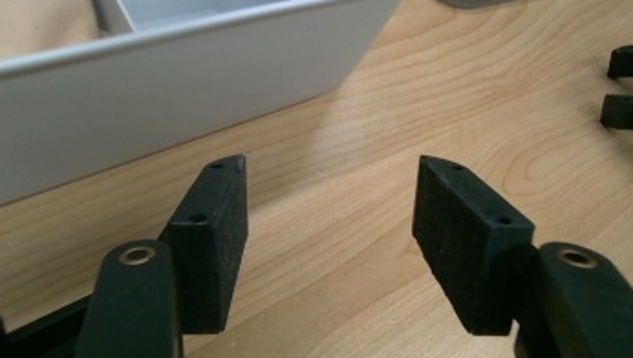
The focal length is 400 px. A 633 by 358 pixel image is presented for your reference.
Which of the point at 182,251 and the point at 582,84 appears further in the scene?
the point at 582,84

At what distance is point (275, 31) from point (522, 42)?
24.0 cm

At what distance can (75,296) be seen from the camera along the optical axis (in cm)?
13.7

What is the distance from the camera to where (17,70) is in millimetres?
85

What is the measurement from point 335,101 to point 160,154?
9.5 centimetres

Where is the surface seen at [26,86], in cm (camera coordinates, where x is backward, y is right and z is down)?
(-9.1, -7.0, -2.2)

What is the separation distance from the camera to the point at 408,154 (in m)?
0.214

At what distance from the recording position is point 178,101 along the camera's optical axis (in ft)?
0.447

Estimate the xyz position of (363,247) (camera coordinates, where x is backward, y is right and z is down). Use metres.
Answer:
(-0.182, 0.021, 0.031)

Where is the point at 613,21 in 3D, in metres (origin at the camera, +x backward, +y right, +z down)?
(-0.355, 0.260, -0.139)

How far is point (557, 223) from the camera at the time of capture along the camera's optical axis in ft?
0.744

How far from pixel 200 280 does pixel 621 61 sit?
1.139ft

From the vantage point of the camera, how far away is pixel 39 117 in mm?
104

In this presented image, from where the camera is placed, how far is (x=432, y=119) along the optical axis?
0.758ft

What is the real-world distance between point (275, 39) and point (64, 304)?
0.385ft

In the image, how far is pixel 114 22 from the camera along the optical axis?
0.141 m

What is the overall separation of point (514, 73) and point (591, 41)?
0.109 meters

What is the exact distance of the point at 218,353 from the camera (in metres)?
0.145

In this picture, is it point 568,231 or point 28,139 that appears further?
point 568,231

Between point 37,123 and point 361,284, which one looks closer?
point 37,123

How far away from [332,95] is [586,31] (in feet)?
0.835

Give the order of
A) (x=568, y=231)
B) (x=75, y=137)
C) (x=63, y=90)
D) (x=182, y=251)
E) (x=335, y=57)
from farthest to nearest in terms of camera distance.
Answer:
(x=568, y=231) > (x=335, y=57) > (x=75, y=137) > (x=63, y=90) > (x=182, y=251)

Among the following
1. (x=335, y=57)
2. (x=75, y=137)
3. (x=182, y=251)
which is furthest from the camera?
(x=335, y=57)
